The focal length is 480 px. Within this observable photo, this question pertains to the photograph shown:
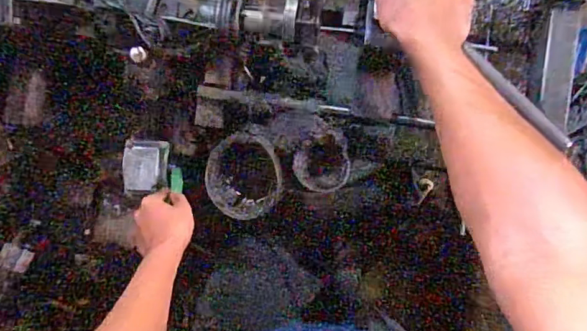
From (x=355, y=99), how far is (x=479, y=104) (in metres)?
0.34

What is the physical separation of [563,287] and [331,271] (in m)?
0.46

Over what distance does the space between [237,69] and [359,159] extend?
22.2cm

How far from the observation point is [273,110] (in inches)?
27.99

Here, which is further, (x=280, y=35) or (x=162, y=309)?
(x=280, y=35)

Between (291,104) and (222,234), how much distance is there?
0.22m

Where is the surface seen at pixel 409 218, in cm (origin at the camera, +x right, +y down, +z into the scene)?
(16.9, 7.7, 70.2)

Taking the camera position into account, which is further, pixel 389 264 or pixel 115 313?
pixel 389 264

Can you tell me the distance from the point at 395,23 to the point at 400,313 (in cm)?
40.7

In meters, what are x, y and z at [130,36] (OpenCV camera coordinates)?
(-0.225, -0.178, 0.664)

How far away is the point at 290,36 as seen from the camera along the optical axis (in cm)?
67.3

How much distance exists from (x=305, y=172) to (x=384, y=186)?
0.395 ft

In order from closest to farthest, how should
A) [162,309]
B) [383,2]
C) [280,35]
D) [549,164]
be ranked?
[549,164]
[383,2]
[162,309]
[280,35]

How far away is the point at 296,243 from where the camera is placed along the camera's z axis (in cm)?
72.8

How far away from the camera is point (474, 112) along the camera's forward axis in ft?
1.19

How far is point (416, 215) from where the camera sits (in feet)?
2.29

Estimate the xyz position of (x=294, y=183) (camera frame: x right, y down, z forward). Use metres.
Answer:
(0.001, 0.027, 0.730)

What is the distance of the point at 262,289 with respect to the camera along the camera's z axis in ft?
2.31

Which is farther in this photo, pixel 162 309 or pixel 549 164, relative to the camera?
pixel 162 309

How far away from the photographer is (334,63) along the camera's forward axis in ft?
2.26

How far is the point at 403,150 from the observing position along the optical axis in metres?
0.70

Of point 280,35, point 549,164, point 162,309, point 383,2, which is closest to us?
point 549,164

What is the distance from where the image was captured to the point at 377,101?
69.4 centimetres
